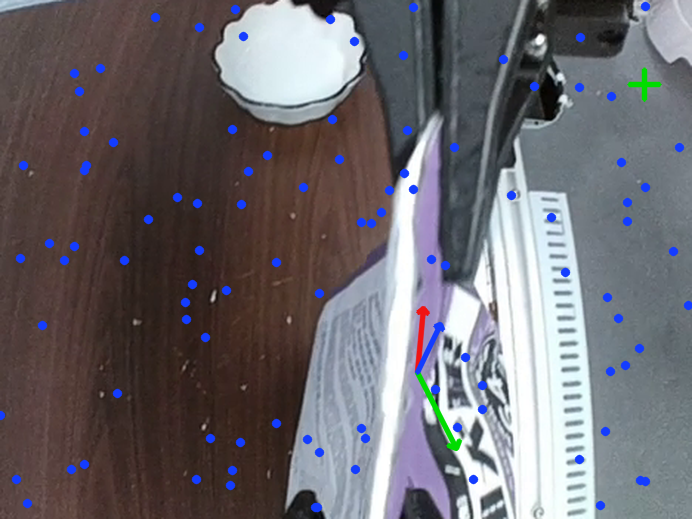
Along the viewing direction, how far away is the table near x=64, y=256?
395 millimeters.
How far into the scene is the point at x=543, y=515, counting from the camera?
343 millimeters.
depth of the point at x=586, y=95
473 millimeters.
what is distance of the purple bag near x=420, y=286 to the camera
84 millimeters.
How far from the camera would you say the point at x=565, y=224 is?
423 millimeters.
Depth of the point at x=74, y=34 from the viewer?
475 millimeters.
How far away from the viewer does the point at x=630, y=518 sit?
342 millimeters.
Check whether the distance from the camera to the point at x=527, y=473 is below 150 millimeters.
No.
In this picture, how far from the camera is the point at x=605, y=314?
398 millimeters.
